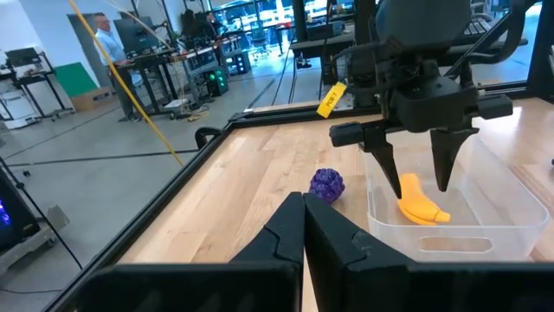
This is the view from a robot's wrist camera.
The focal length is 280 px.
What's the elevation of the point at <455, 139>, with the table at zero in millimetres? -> about 111 mm
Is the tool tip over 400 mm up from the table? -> nope
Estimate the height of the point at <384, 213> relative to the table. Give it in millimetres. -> about 0 mm
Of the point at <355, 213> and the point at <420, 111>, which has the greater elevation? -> the point at <420, 111>
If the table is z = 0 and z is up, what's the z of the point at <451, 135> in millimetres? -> about 117 mm
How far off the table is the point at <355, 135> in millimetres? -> about 130 mm
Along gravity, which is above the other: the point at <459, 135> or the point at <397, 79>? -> the point at <397, 79>
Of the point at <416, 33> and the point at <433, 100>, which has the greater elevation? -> the point at <416, 33>
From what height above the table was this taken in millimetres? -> about 265 mm
